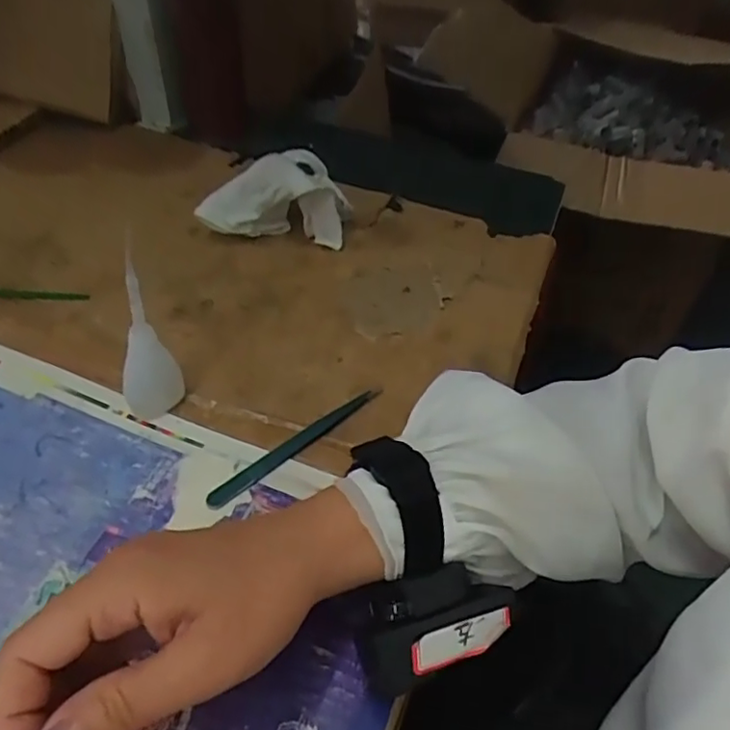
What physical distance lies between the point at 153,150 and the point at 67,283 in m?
0.198

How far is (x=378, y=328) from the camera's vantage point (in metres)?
0.431

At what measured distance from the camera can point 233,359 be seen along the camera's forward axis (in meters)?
0.404

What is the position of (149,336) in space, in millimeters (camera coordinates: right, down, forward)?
(-122, -16, 334)

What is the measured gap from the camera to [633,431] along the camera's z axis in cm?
31.5

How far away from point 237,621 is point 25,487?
7.30 inches

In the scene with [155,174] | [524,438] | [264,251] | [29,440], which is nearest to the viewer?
[524,438]

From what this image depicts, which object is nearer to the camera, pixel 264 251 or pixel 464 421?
pixel 464 421

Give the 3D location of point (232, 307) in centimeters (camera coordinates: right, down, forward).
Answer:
(-9.8, -4.3, 44.0)

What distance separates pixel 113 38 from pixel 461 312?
431 mm

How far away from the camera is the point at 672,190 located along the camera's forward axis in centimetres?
106.3

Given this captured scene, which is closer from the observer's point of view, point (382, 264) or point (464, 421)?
point (464, 421)

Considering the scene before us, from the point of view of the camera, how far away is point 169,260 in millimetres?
464

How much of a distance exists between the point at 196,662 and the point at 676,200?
1094mm

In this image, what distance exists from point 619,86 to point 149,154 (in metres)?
1.497

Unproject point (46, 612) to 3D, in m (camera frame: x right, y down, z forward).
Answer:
(-0.107, 0.083, 0.199)

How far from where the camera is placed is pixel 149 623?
206 mm

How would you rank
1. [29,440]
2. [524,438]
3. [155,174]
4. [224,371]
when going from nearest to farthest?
[524,438] < [29,440] < [224,371] < [155,174]

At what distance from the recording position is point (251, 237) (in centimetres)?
48.7

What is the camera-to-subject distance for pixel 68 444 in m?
0.347

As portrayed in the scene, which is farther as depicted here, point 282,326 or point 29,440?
point 282,326

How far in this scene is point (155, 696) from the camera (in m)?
0.194

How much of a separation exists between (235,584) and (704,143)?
174.5cm
